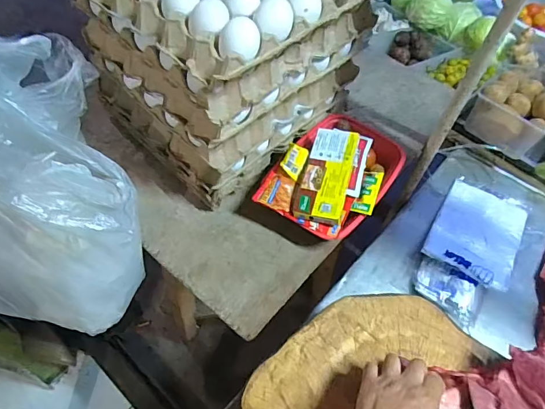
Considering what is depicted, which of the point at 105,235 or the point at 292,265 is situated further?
the point at 292,265

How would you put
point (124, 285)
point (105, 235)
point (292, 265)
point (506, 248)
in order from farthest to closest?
point (506, 248) > point (292, 265) > point (124, 285) > point (105, 235)

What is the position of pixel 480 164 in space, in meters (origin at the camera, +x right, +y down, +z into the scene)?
(0.439, -0.084, 0.884)

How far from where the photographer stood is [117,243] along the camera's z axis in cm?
46.5

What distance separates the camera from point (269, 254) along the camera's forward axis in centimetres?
57.3

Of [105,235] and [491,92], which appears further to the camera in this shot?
[491,92]

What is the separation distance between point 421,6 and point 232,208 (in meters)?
0.734

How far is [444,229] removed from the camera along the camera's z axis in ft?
2.487

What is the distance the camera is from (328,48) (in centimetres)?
54.2

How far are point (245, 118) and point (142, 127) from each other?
20.8cm

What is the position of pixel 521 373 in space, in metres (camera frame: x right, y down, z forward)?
(0.288, 0.196, 0.484)

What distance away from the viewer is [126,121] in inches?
25.99

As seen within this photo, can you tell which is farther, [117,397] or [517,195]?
[117,397]

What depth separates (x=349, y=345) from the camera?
0.558 metres

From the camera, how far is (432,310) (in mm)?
600

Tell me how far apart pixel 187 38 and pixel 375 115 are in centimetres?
39.4

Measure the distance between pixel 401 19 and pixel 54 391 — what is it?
1350 mm

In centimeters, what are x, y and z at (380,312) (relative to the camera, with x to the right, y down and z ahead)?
(15.2, 15.2, 59.0)

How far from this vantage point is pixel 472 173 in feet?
2.854

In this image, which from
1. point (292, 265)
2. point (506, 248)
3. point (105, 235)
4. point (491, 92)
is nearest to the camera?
point (105, 235)

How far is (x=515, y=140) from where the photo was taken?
815 mm

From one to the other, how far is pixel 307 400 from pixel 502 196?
575 millimetres

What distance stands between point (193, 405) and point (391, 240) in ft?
2.904
